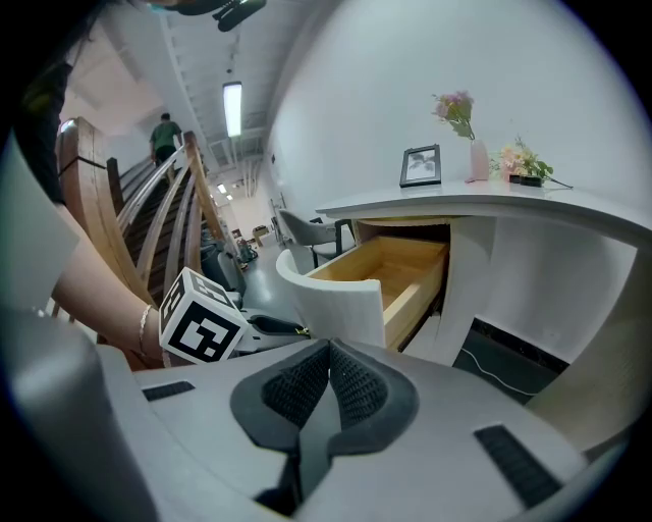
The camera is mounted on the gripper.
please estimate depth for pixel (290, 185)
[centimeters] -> 240.4 cm
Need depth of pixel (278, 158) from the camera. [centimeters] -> 239.6 cm
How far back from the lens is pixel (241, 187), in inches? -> 164.5 in
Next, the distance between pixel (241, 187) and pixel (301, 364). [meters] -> 5.429 m
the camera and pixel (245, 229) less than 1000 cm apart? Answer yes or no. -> yes
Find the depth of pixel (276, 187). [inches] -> 126.2 in
